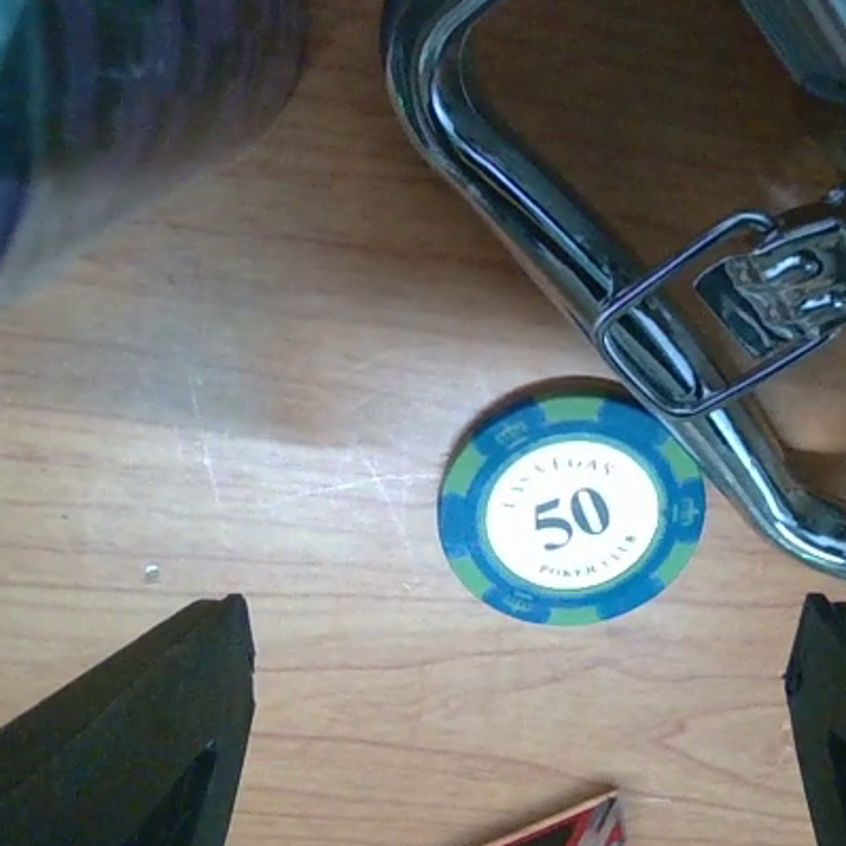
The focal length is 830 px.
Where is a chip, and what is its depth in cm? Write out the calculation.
Pixel: (571, 509)
Edges: (439, 508), (705, 508)
Size in pixels = 705 - 439 = 266 px
Real size ≈ 3.9 cm
Depth = focal length * real size / size in pixels = 830 * 3.9 / 266 = 12.2 cm
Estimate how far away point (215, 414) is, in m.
0.117
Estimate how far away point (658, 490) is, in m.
0.122
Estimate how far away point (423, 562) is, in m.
0.128
